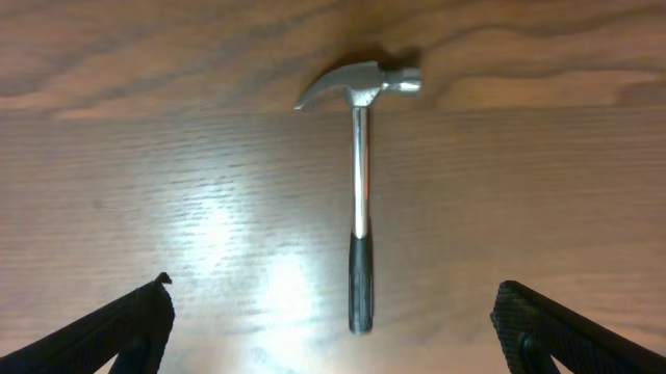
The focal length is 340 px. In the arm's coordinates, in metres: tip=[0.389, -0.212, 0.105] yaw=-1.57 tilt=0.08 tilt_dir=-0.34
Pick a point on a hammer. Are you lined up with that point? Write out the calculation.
Hammer: at (364, 81)
Spot straight below the gripper: (325, 175)
Offset right in the image ≈ 0.020 m
Offset up in the image ≈ 0.056 m
Image right, in the arm's axes = (cos(yaw), sin(yaw)) = (cos(-1.57), sin(-1.57)) = (0.001, -1.000)
Image up, in the arm's axes = (-sin(yaw), cos(yaw)) = (1.000, 0.001)
Move = offset right × image right + offset up × image up = 0.020 × (0.001, -1.000) + 0.056 × (1.000, 0.001) = (0.056, -0.020) m
Goal = tip + move = (0.389, -0.212) + (0.056, -0.020) = (0.445, -0.232) m
Distance to move = √(0.056² + (-0.020)²) = 0.059 m
Lined up (within 0.02 m)? 0.059 ≥ 0.02, so no
